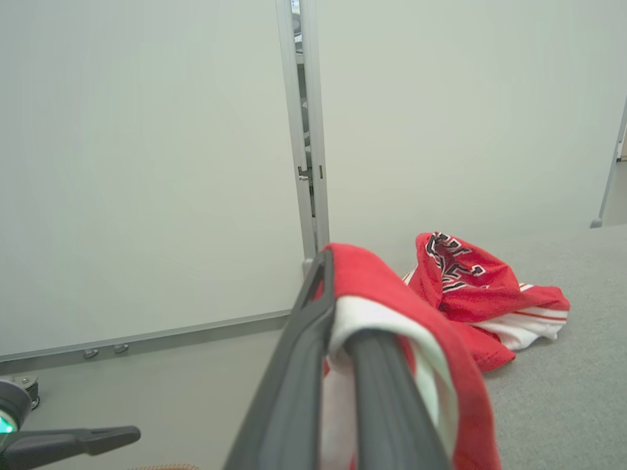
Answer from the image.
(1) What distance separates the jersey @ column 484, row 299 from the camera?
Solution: 34.7 cm
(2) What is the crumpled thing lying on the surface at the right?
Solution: A piece of clothing with lettering
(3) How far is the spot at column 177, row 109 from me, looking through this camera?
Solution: 73.9 cm
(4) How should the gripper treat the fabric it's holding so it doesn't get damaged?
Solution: Hold it firmly but gently, and lift it slowly so it doesn't snag or stretch.
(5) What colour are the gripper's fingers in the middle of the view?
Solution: Dark grey
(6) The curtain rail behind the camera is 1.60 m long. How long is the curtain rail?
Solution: 1.60 m
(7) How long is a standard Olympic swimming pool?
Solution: 50 metres
